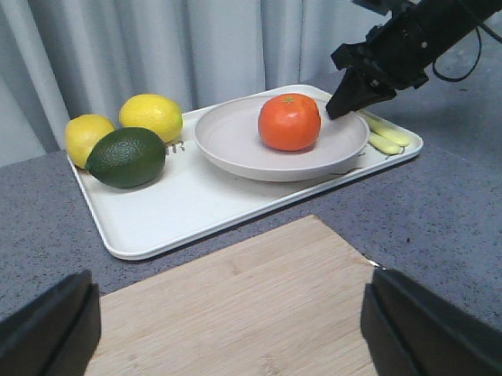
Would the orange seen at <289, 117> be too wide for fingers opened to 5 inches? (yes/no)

no

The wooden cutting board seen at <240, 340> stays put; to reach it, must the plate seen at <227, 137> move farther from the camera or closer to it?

closer

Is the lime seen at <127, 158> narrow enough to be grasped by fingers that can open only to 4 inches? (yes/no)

yes

